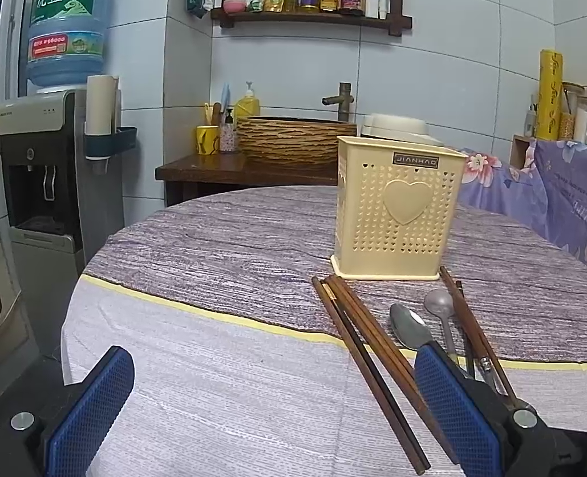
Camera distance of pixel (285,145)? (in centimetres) about 95.2 centimetres
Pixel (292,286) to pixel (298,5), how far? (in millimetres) about 1172 millimetres
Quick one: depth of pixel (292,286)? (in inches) about 14.7 inches
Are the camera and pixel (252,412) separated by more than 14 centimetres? yes
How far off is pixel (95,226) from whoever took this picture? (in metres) about 0.946 metres
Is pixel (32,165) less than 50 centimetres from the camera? no
